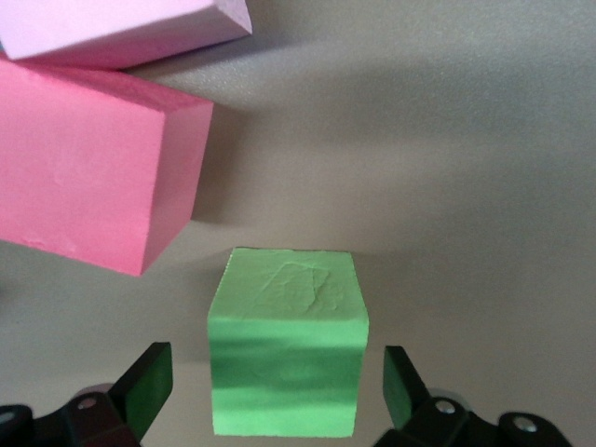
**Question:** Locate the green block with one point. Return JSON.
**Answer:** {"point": [287, 345]}

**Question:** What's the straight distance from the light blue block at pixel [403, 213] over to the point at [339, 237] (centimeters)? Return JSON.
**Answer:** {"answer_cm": null}

